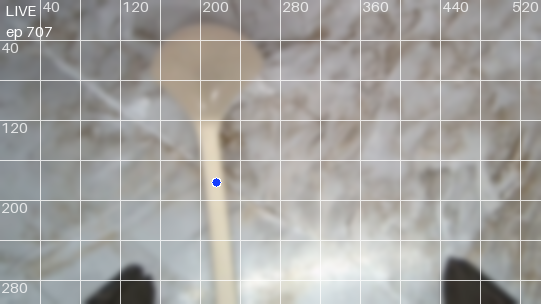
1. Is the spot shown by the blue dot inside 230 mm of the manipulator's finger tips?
yes
